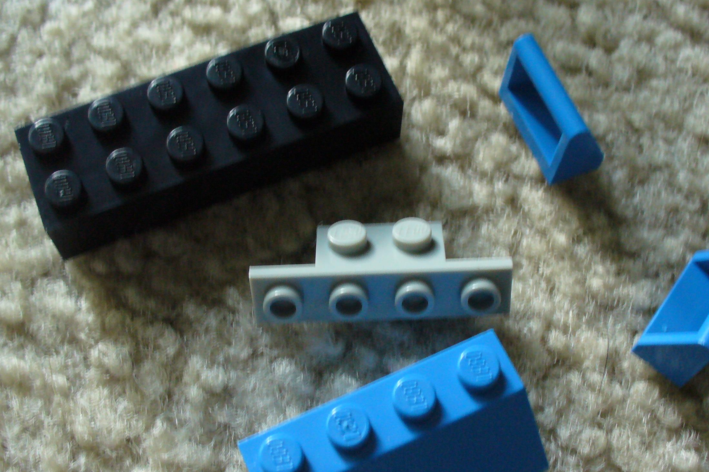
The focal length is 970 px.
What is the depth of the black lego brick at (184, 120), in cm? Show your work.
Endpoints: (34, 197), (386, 69)
Real size ≈ 5.0 cm
Size in the image = √((386 - 34)² + (197 - 69)²) = 375 px
Distance from the camera = focal length × real size / size in the image = 970 × 5.0 / 375 = 12.9 cm
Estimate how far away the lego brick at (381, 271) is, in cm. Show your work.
Endpoints: (248, 273), (513, 266)
Real size ≈ 3.3 cm
Size in the image = √((513 - 248)² + (273 - 266)²) = 265 px
Distance from the camera = focal length × real size / size in the image = 970 × 3.3 / 265 = 12.1 cm
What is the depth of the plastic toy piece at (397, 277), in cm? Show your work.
Endpoints: (249, 274), (512, 266)
Real size ≈ 3.3 cm
Size in the image = √((512 - 249)² + (274 - 266)²) = 263 px
Distance from the camera = focal length × real size / size in the image = 970 × 3.3 / 263 = 12.2 cm
